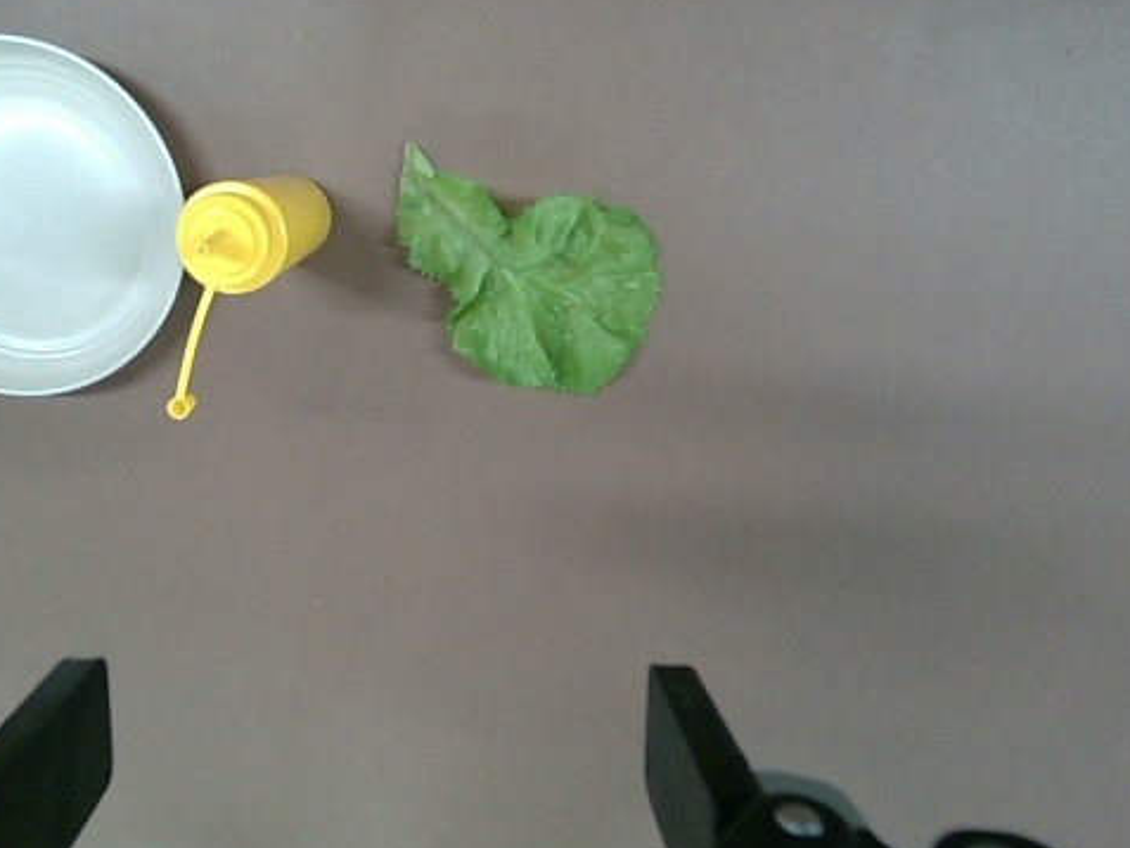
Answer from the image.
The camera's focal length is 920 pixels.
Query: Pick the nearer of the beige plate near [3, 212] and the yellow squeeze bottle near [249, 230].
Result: the yellow squeeze bottle
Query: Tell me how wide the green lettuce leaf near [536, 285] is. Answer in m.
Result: roughly 0.100 m
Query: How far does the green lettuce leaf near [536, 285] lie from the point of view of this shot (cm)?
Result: roughly 51.5 cm
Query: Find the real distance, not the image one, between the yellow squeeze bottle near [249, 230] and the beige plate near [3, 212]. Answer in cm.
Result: roughly 22.9 cm
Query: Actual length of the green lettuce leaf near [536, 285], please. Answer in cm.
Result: roughly 14.4 cm
